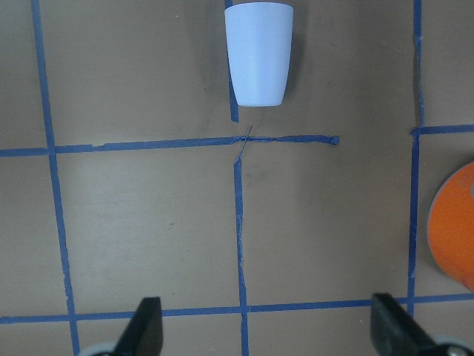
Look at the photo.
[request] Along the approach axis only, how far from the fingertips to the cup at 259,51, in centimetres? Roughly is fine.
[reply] 24 cm
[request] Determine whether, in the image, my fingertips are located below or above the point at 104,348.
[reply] above
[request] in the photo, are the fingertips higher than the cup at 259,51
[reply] no
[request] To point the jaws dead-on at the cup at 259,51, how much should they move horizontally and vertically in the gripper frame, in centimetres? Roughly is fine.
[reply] right by 1 cm / up by 18 cm
